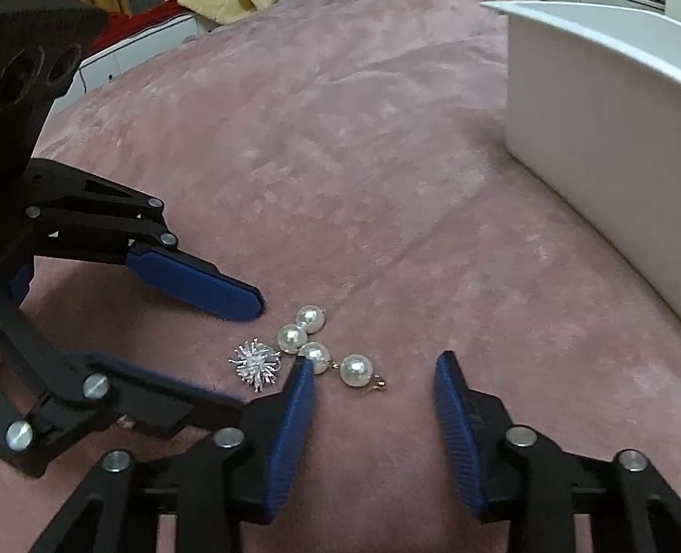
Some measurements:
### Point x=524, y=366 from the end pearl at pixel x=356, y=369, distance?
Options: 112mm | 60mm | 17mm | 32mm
60mm

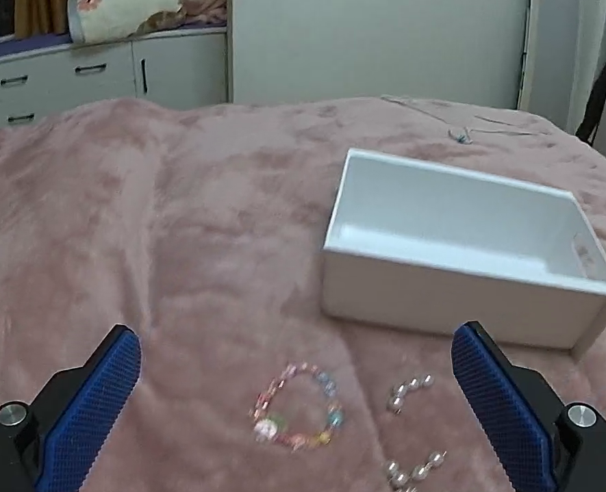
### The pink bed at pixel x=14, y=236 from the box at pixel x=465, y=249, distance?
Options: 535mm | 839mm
535mm

